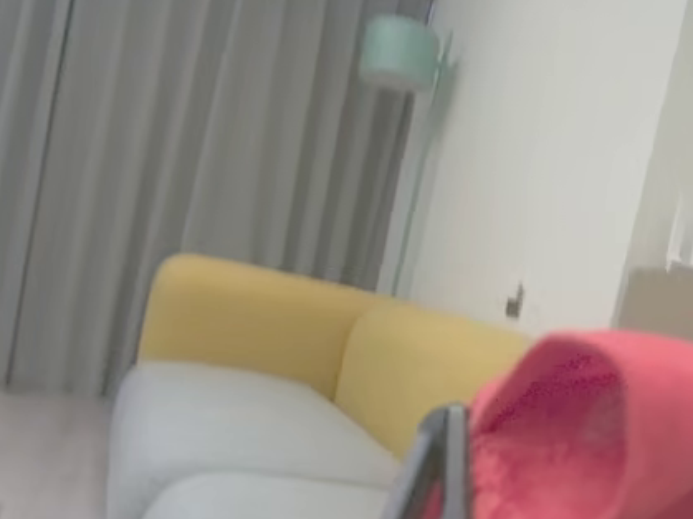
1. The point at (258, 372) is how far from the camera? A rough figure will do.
About 263 cm.
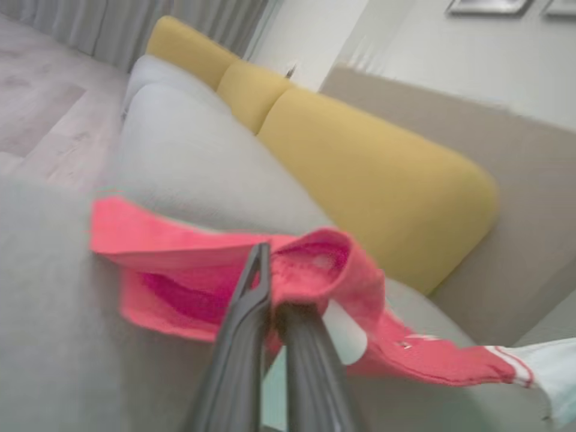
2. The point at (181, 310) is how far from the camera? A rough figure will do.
About 21 cm.
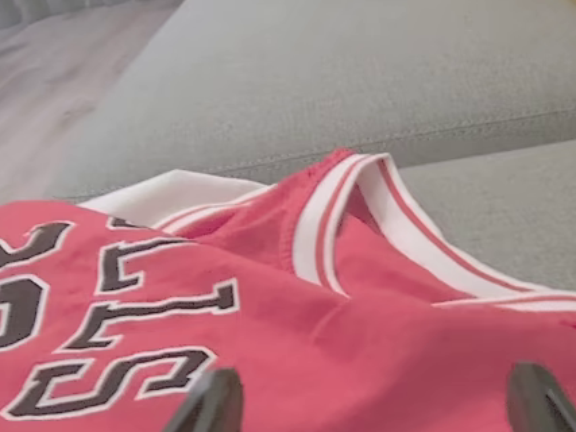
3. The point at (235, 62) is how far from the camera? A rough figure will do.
About 69 cm.
